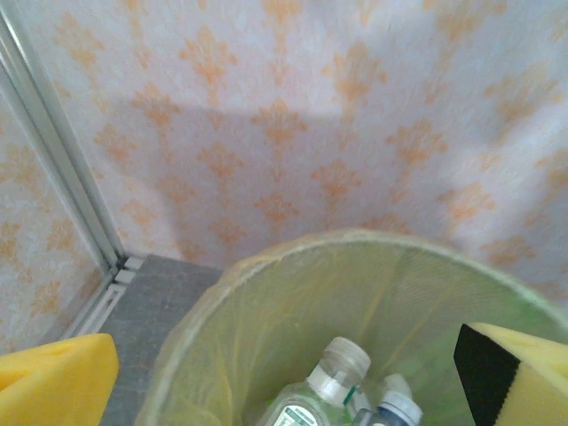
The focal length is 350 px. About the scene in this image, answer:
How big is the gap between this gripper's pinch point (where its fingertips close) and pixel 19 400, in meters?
0.06

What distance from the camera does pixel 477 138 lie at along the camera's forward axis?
12.98 inches

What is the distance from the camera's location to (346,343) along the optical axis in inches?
12.56

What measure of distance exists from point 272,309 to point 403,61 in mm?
235

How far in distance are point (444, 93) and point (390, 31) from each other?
0.07 meters

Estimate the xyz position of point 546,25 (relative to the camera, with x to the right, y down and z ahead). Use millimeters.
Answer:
(199, -141, 259)

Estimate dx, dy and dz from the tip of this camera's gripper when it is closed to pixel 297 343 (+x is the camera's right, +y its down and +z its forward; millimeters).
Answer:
(16, 89, 237)

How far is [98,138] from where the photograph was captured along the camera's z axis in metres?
0.45

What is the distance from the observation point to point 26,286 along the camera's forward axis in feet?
1.51

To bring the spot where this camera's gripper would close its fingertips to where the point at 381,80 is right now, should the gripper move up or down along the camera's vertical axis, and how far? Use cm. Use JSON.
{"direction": "up", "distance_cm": 15.6}

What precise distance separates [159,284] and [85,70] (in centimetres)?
32.3

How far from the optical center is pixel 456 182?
366 millimetres

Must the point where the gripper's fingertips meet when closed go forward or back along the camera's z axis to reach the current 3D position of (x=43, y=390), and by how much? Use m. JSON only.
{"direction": "back", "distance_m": 0.025}

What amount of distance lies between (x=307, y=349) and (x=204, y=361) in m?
0.16

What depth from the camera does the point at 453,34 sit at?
0.28m

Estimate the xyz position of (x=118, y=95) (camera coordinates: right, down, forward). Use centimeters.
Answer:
(-18.3, -13.4, 39.3)

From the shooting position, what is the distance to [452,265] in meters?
0.25

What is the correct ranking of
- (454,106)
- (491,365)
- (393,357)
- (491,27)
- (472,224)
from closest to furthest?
(491,365)
(491,27)
(454,106)
(393,357)
(472,224)

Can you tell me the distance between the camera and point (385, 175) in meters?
0.38

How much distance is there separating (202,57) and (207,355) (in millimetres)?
273

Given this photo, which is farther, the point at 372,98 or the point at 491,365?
the point at 372,98

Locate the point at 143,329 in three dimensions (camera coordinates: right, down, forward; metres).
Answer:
(-0.197, 0.167, 0.500)

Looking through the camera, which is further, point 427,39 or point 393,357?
point 393,357

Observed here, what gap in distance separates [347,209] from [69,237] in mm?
410

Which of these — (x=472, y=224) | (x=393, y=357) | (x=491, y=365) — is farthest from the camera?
(x=472, y=224)

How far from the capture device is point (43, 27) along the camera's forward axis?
0.36m

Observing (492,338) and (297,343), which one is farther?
(297,343)
